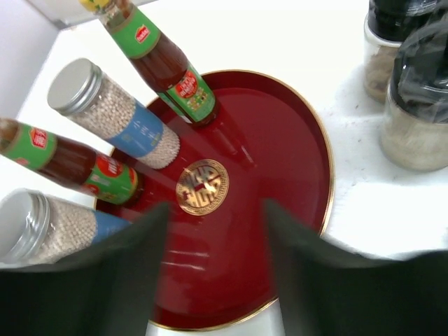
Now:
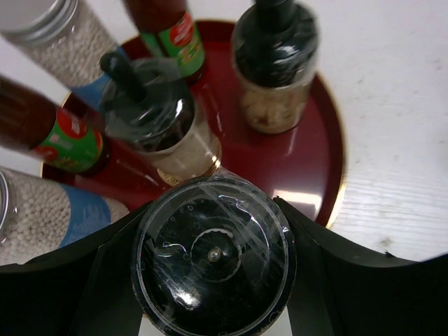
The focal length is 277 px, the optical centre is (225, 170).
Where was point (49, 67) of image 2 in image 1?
[87, 127]
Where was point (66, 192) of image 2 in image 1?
[94, 214]
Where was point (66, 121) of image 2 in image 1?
[104, 164]
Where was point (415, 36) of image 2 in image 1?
hidden
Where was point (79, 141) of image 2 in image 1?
[115, 179]
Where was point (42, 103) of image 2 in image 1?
[86, 151]
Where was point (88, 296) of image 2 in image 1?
on the gripper
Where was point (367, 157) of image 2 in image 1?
[361, 178]
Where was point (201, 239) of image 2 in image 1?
moved
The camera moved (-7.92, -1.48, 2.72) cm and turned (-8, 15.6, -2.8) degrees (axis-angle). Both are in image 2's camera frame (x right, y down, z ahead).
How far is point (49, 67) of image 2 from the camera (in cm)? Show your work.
In image 1: (87, 127)
Lens distortion: small
Corrected for the turn = (87, 127) rotated by (8, -15.6, 2.8) degrees = (-30, 62)
Shift in x = -30 − 49 = -79 px
Pixels from centre = -30 − 225 = -255 px
Depth = (focal length × move right − pixels from centre × move ahead) / shift = (277 × (-7.92) − (-255) × 2.72) / (-79) = (-2193.84 − (-693.6)) / (-79) = -1500.24 / (-79) = 19.0 cm
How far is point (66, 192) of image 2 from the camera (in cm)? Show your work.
In image 1: (94, 214)
Lens distortion: small
Corrected for the turn = (94, 214) rotated by (8, -15.6, 2.8) degrees = (-14, 170)
Shift in x = -14 − 66 = -80 px
Pixels from centre = -14 − 225 = -239 px
Depth = (focal length × move right − pixels from centre × move ahead) / shift = (277 × (-7.92) − (-239) × 2.72) / (-80) = (-2193.84 − (-650.08)) / (-80) = -1543.76 / (-80) = 19.3 cm
